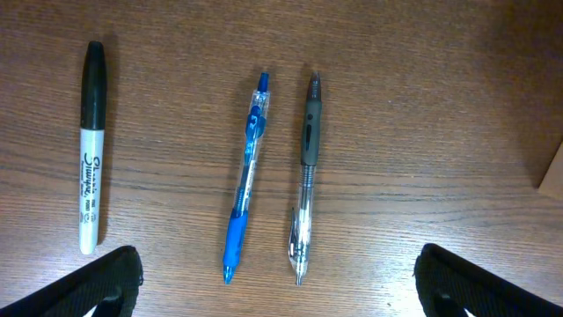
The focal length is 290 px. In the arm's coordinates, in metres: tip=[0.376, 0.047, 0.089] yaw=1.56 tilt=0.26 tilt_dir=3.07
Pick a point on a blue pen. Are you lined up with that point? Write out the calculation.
Blue pen: pixel (260, 96)
Going straight down, the gripper lands at: (278, 181)
Gap right in the image ≈ -0.011 m
Gap up in the image ≈ 0.056 m
Image right, in the arm's axes = (cos(yaw), sin(yaw)) = (cos(1.56), sin(1.56)) = (0.011, 1.000)
Image up, in the arm's axes = (-sin(yaw), cos(yaw)) = (-1.000, 0.011)
Move = gap right × image right + gap up × image up = -0.011 × (0.011, 1.000) + 0.056 × (-1.000, 0.011) = (-0.056, -0.010) m
Target = tip + move = (0.376, 0.047) + (-0.056, -0.010) = (0.320, 0.037) m
Length of the move = √((-0.056)² + (-0.010)²) = 0.057 m
Lined up (within 0.02 m)? 0.057 ≥ 0.02, so no
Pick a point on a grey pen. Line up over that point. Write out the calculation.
Grey pen: pixel (302, 217)
Going straight down, the gripper lands at: (278, 181)
Gap right in the image ≈ 0.016 m
Gap up in the image ≈ -0.023 m
Image right, in the arm's axes = (cos(yaw), sin(yaw)) = (cos(1.56), sin(1.56)) = (0.011, 1.000)
Image up, in the arm's axes = (-sin(yaw), cos(yaw)) = (-1.000, 0.011)
Move = gap right × image right + gap up × image up = 0.016 × (0.011, 1.000) + (-0.023) × (-1.000, 0.011) = (0.023, 0.016) m
Target = tip + move = (0.376, 0.047) + (0.023, 0.016) = (0.399, 0.063) m
Length of the move = √(0.023² + 0.016²) = 0.028 m
Lined up to begin with (within 0.02 m)? 0.028 ≥ 0.02, so no
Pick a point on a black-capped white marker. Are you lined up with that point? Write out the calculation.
Black-capped white marker: pixel (94, 78)
Going straight down, the gripper lands at: (278, 181)
Gap right in the image ≈ -0.108 m
Gap up in the image ≈ 0.065 m
Image right, in the arm's axes = (cos(yaw), sin(yaw)) = (cos(1.56), sin(1.56)) = (0.011, 1.000)
Image up, in the arm's axes = (-sin(yaw), cos(yaw)) = (-1.000, 0.011)
Move = gap right × image right + gap up × image up = -0.108 × (0.011, 1.000) + 0.065 × (-1.000, 0.011) = (-0.066, -0.107) m
Target = tip + move = (0.376, 0.047) + (-0.066, -0.107) = (0.310, -0.060) m
Length of the move = √((-0.066)² + (-0.107)²) = 0.126 m
Lined up (within 0.02 m)? 0.126 ≥ 0.02, so no
